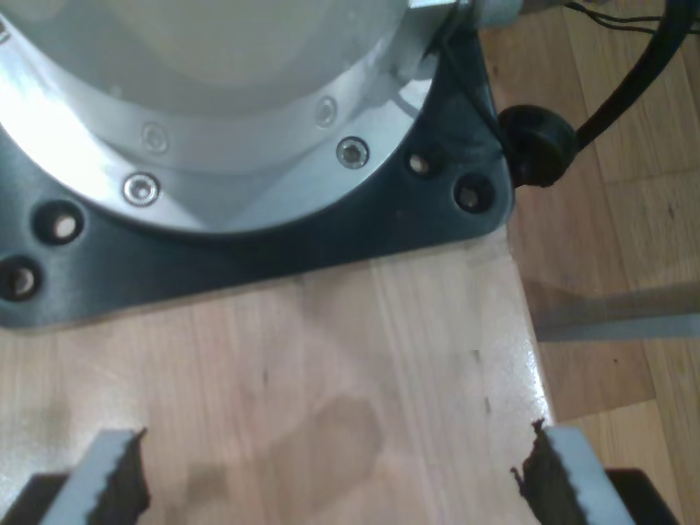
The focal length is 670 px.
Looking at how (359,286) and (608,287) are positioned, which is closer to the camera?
(359,286)

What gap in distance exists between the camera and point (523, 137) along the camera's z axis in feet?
0.621

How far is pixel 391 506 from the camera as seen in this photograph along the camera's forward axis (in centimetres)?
18.2

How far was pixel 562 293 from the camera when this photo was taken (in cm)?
108.3

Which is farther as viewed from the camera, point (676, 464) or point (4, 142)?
point (676, 464)

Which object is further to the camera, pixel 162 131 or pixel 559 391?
pixel 559 391

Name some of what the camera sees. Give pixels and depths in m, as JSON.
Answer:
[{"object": "worktop", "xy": [327, 362], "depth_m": 0.183}]

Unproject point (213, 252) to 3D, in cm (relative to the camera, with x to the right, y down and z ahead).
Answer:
(-3.4, -0.4, 16.3)

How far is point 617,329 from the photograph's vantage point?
40.9 centimetres

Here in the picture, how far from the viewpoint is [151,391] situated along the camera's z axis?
0.175 metres

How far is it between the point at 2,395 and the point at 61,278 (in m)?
0.033

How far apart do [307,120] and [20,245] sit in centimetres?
9.7

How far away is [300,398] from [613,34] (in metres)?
1.189

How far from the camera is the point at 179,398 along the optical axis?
17.6 centimetres

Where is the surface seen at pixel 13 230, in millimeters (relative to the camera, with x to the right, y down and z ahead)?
(-85, -9, 170)

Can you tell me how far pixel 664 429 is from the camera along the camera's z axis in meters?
1.035

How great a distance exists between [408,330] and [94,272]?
0.085 metres

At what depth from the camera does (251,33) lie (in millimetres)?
79
